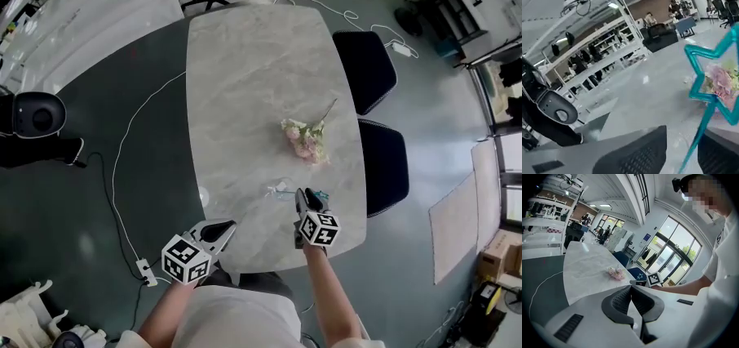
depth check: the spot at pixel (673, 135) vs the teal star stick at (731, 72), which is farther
spot at pixel (673, 135)
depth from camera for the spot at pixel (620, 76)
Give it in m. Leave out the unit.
2.42
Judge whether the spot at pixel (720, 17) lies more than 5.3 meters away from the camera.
no
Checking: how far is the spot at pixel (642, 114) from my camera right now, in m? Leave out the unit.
0.42
